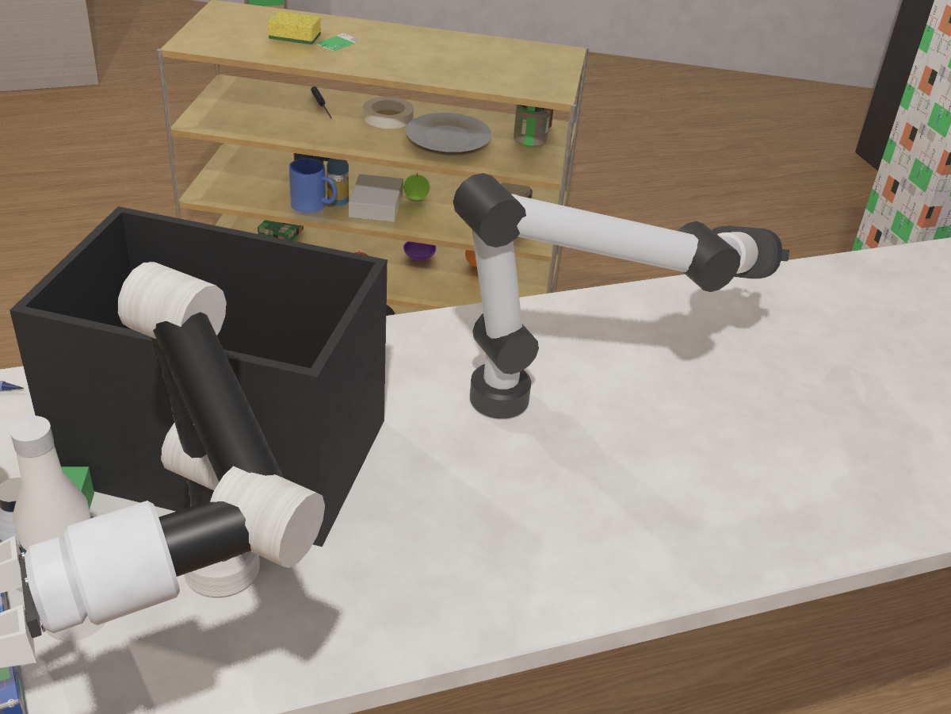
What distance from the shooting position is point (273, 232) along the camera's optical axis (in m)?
2.67

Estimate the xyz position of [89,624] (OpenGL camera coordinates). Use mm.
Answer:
(-348, -241, -979)

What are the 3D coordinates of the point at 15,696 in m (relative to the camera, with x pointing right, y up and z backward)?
(-0.377, -0.277, -0.889)

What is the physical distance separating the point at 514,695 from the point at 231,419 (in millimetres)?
1301

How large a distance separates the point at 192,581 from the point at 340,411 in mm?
211

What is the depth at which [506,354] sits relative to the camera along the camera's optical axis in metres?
1.20

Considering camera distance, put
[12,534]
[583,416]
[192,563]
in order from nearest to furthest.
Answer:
[192,563]
[12,534]
[583,416]

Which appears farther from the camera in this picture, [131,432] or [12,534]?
[131,432]

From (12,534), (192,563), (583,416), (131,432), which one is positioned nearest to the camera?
(192,563)

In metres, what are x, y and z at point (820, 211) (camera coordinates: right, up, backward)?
(1.071, 0.451, -3.370)

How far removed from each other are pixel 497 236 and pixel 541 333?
1.059 feet

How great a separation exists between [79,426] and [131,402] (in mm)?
79

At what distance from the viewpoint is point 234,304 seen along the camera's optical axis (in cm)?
118.3

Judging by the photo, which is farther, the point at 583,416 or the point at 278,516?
the point at 583,416

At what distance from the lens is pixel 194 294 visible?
0.81 m

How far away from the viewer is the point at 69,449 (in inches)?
43.21

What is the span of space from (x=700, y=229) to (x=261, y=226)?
5.605 ft

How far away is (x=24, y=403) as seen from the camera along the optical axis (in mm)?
1227

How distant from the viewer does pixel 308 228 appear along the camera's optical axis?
8.970 ft

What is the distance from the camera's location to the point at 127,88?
3.72 meters

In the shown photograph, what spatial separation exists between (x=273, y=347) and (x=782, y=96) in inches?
129.40

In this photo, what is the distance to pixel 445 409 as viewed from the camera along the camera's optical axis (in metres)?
1.27

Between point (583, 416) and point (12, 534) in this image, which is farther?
point (583, 416)
